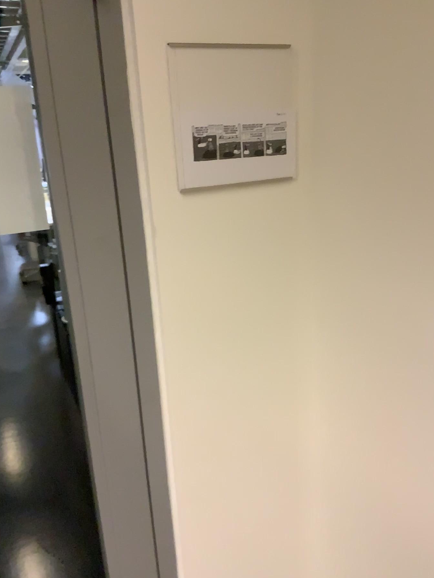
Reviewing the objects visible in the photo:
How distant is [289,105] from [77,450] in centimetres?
228

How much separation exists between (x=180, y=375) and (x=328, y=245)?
34cm

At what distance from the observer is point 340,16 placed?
0.77 m

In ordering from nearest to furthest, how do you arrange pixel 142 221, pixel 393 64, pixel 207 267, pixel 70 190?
pixel 393 64, pixel 70 190, pixel 142 221, pixel 207 267

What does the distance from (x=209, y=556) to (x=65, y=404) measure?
7.51 feet

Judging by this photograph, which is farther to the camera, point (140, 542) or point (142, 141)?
point (140, 542)

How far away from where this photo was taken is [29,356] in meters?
3.84

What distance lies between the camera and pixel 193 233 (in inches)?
33.4

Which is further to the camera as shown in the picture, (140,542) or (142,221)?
(140,542)

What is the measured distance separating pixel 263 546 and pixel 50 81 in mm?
980

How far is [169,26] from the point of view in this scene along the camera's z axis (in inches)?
29.4

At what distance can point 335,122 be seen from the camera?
2.71ft

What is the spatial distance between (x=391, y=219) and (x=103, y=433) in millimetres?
588

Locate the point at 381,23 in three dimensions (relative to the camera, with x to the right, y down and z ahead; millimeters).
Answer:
(226, -365, 701)

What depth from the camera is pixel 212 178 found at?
2.73 feet

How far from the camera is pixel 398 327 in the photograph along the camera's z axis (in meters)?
0.78

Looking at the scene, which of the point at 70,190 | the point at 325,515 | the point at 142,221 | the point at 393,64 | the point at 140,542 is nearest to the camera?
the point at 393,64

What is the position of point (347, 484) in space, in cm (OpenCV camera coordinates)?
(25, 37, 99)

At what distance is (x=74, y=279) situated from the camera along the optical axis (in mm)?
808

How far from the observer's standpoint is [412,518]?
2.72 ft

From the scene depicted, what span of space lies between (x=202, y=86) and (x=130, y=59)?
114 millimetres

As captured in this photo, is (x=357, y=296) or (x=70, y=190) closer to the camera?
(x=70, y=190)

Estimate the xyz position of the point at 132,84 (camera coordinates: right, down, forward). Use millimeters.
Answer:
(-125, -304, 760)
